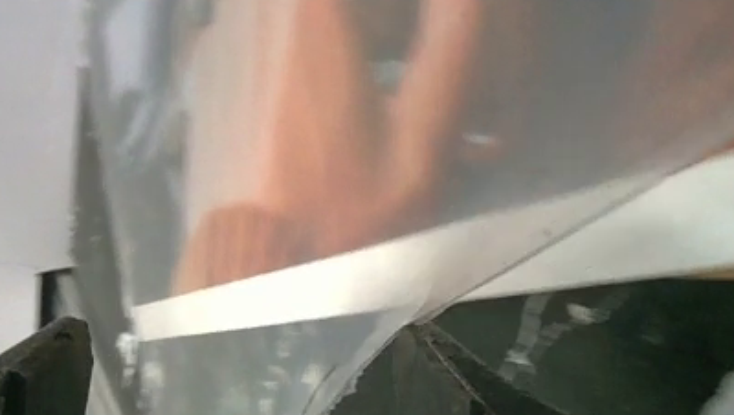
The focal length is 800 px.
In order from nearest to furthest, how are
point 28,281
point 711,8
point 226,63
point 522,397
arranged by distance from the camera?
point 522,397 → point 711,8 → point 226,63 → point 28,281

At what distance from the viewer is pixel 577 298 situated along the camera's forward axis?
153 millimetres

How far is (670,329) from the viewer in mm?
137

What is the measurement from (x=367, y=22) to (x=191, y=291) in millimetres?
146

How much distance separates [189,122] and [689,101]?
0.202 metres

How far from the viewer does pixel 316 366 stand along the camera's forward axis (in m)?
0.236

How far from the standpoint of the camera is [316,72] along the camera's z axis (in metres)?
0.218

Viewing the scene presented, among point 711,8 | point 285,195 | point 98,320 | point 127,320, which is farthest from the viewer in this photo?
point 98,320

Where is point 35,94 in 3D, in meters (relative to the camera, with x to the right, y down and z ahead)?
(-0.198, -0.068, 0.458)

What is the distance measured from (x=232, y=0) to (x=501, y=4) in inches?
4.88

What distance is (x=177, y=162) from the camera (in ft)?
0.999

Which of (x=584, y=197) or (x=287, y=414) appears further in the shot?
(x=287, y=414)

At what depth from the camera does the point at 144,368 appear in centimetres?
37.5

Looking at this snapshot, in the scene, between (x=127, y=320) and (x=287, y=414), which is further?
(x=127, y=320)

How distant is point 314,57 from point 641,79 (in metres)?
0.104

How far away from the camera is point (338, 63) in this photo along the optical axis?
0.686 ft

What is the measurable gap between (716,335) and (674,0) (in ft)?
0.172

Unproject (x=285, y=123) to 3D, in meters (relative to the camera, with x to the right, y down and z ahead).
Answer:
(-0.025, -0.024, 0.234)

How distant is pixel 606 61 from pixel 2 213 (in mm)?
444

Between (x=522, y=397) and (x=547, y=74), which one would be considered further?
(x=547, y=74)

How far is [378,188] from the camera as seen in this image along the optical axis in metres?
0.198

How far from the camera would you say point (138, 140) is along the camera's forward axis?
34.1 centimetres

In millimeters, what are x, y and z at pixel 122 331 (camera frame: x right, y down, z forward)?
(-129, 65, 404)
